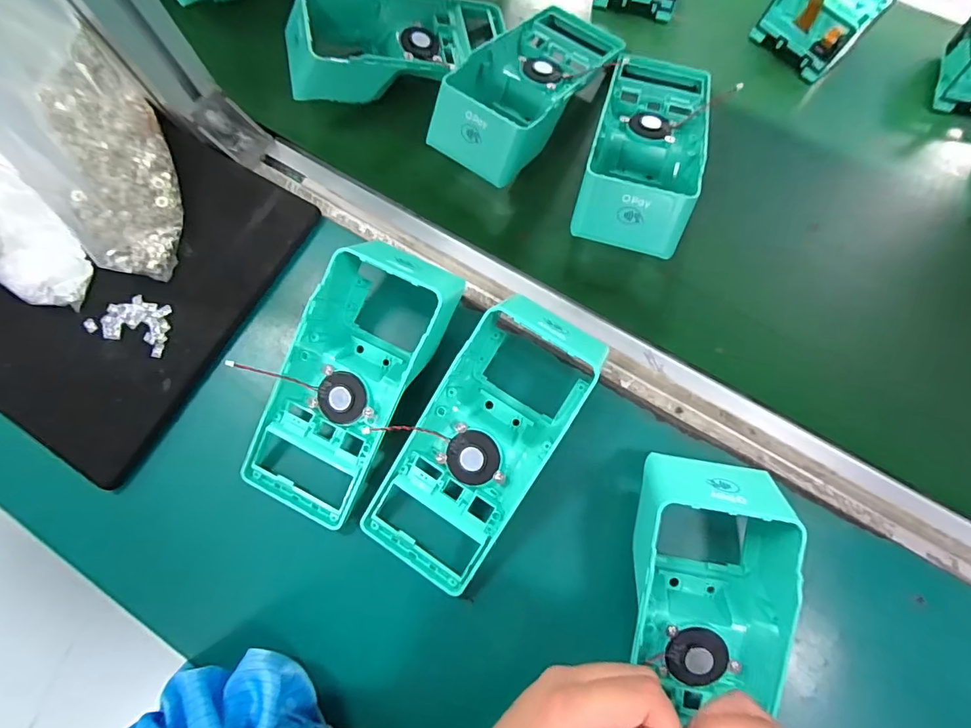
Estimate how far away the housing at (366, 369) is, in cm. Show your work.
Opposite edges: (408, 254), (279, 502)
Actual size ≈ 18.7 cm
Size in pixels = sqrt((408 - 279)^2 + (502 - 254)^2) = 280 px
Focal length ≈ 460 px
Distance = focal length * actual size / size in pixels = 460 * 18.7 / 280 = 30.7 cm
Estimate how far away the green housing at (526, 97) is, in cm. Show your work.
Opposite edges: (574, 16), (454, 161)
Actual size ≈ 15.5 cm
Size in pixels = sqrt((574 - 454)^2 + (161 - 16)^2) = 188 px
Distance = focal length * actual size / size in pixels = 460 * 15.5 / 188 = 37.9 cm
